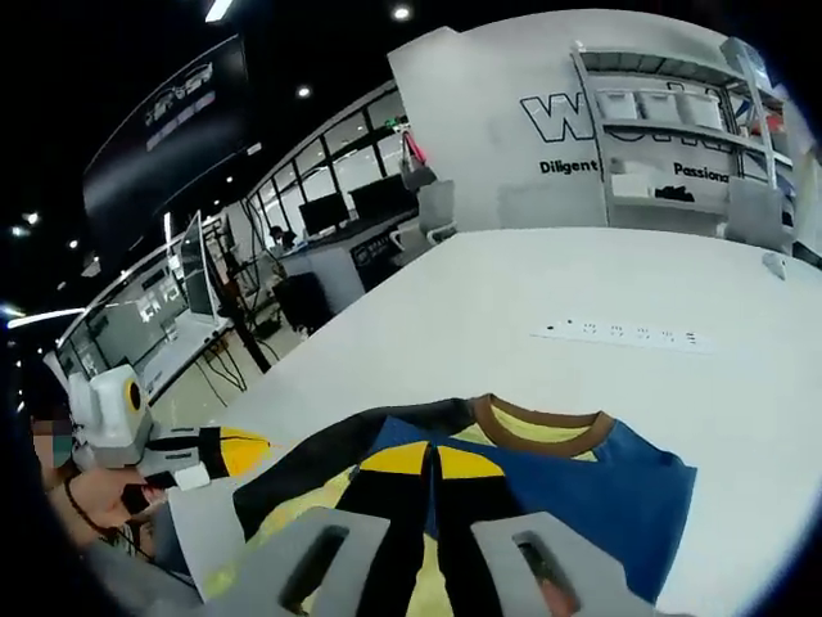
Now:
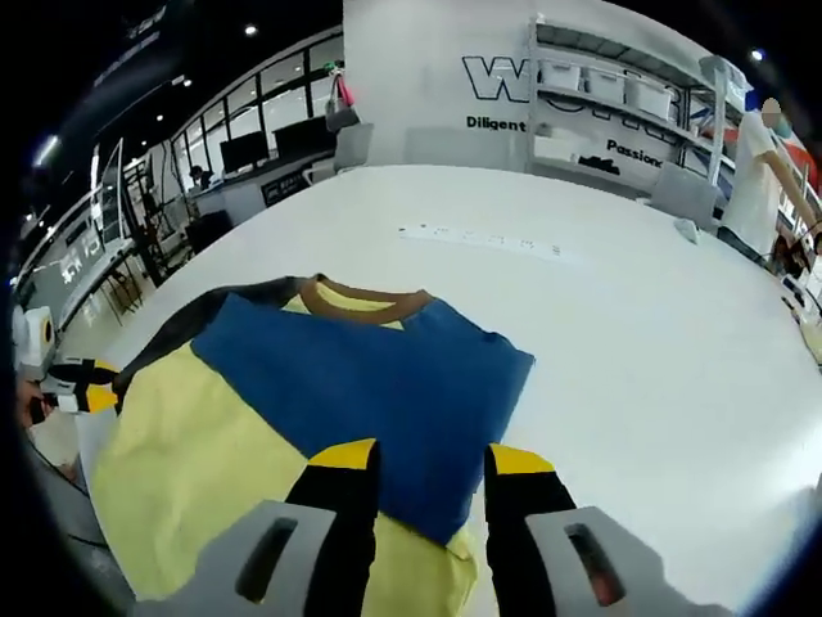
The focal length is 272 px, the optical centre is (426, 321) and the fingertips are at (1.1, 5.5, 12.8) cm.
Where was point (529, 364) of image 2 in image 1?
[694, 478]
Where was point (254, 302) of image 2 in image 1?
[419, 427]
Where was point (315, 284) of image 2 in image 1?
[489, 408]
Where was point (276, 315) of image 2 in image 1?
[454, 446]
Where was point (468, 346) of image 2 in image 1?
[652, 471]
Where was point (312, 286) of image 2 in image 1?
[487, 410]
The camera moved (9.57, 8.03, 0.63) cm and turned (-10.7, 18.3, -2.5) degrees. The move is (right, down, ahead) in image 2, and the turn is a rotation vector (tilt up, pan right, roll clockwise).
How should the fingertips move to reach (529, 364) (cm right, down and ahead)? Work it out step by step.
Same point in image 1: (694, 478)
Lens distortion: too large to triangulate
Depth by eye: about 19.2 cm
Right of the camera: about 7.7 cm
Down from the camera: about 3.2 cm
From the fingertips = (right, down, depth) - fingertips = (7.7, 3.2, 19.2) - (1.1, 5.5, 12.8) = (6.6, -2.3, 6.4) cm
Would the fingertips close on that exact spot? no
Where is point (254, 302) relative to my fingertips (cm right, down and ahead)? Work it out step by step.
Same point in image 1: (419, 427)
Lens distortion: too large to triangulate
Depth by eye: about 25.9 cm
Right of the camera: about -19.2 cm
Down from the camera: about -2.1 cm
From the fingertips = (right, down, depth) - fingertips = (-19.2, -2.1, 25.9) - (1.1, 5.5, 12.8) = (-20.3, -7.6, 13.1) cm
Would the fingertips close on that exact spot? no
